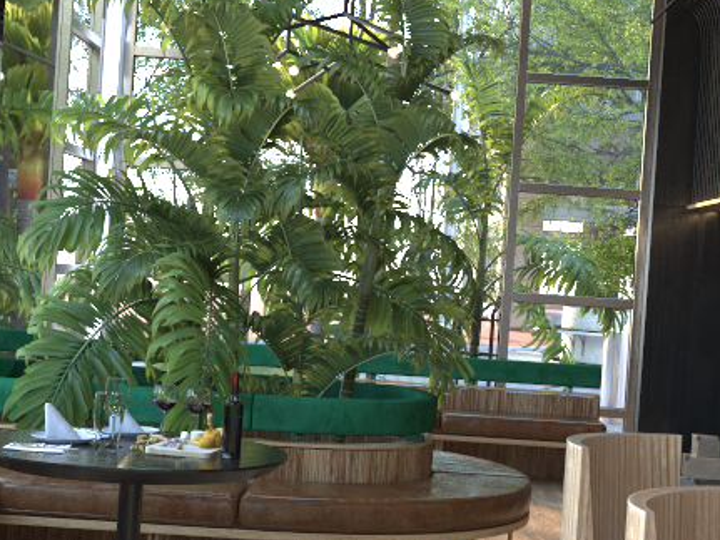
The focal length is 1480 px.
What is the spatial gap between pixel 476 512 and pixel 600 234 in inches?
191

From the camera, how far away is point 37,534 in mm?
6689

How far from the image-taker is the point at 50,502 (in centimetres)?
619

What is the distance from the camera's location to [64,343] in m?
6.67

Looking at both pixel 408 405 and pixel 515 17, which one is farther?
pixel 515 17

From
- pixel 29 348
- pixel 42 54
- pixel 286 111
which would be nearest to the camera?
pixel 29 348

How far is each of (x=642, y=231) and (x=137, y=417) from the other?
17.4 feet

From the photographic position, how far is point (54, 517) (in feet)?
20.4

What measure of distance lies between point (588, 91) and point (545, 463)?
2.77 meters

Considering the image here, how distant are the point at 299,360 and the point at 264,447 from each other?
5.76ft

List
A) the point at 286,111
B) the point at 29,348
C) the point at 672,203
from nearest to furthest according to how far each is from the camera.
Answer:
the point at 29,348 < the point at 286,111 < the point at 672,203

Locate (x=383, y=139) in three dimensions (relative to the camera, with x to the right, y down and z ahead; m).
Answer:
(0.12, -0.65, 7.39)

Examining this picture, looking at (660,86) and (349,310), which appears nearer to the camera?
(349,310)

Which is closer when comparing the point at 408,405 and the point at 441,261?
the point at 408,405

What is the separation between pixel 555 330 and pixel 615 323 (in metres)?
0.45

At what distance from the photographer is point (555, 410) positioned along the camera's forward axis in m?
10.8

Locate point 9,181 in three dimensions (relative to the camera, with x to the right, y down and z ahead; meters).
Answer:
(-1.66, -0.42, 7.07)

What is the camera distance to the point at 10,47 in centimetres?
695

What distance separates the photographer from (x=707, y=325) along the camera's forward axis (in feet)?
35.2

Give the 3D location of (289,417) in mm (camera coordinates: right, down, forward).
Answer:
(-313, 660, 6659)

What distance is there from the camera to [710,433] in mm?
10721

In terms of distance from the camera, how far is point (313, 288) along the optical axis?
6.67 m

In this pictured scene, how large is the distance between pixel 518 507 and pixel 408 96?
212cm
